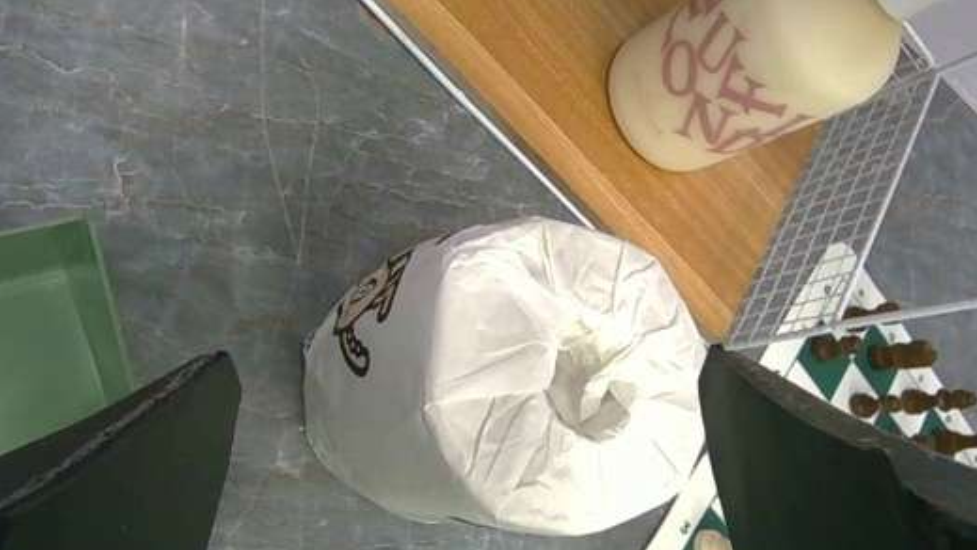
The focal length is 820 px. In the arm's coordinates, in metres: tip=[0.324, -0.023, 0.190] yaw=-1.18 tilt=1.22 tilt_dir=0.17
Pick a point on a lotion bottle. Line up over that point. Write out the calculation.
Lotion bottle: at (772, 53)
Going straight down, the gripper lands at: (221, 437)
Gap right in the image ≈ 0.178 m
Gap up in the image ≈ 0.151 m
Image right, in the arm's axes = (cos(yaw), sin(yaw)) = (cos(-1.18), sin(-1.18)) = (0.381, -0.925)
Image up, in the arm's axes = (-sin(yaw), cos(yaw)) = (0.925, 0.381)
Move = gap right × image right + gap up × image up = 0.178 × (0.381, -0.925) + 0.151 × (0.925, 0.381) = (0.207, -0.107) m
Target = tip + move = (0.324, -0.023) + (0.207, -0.107) = (0.531, -0.130) m
Length of the move = √(0.207² + (-0.107)²) = 0.233 m
Lined up before the move (within 0.02 m)? 0.233 ≥ 0.02, so no
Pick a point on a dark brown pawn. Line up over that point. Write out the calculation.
Dark brown pawn: at (912, 355)
Going straight down, the gripper lands at: (221, 437)
Gap right in the image ≈ 0.393 m
Gap up in the image ≈ 0.059 m
Image right, in the arm's axes = (cos(yaw), sin(yaw)) = (cos(-1.18), sin(-1.18)) = (0.381, -0.925)
Image up, in the arm's axes = (-sin(yaw), cos(yaw)) = (0.925, 0.381)
Move = gap right × image right + gap up × image up = 0.393 × (0.381, -0.925) + 0.059 × (0.925, 0.381) = (0.204, -0.341) m
Target = tip + move = (0.324, -0.023) + (0.204, -0.341) = (0.528, -0.364) m
Length of the move = √(0.204² + (-0.341)²) = 0.397 m
Lined up before the move (within 0.02 m)? 0.397 ≥ 0.02, so no
